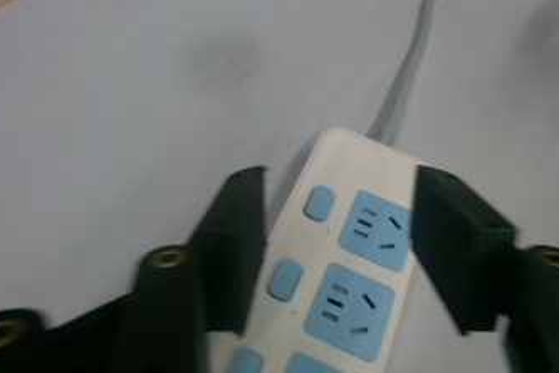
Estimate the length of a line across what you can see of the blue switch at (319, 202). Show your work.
Physical size ≈ 1.8 cm
Edges: (312, 218), (327, 188)
Size in the image = √((327 − 312)² + (218 − 188)²) = 34 px
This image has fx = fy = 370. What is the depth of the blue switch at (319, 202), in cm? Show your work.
Distance = focal length × physical size / size in the image = 370 × 1.8 / 34 = 19.6 cm
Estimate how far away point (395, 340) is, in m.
0.189
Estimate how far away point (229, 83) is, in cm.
25.4
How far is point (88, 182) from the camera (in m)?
0.211
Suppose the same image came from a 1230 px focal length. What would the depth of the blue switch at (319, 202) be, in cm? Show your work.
Distance = focal length × physical size / size in the image = 1230 × 1.8 / 34 = 65.1 cm
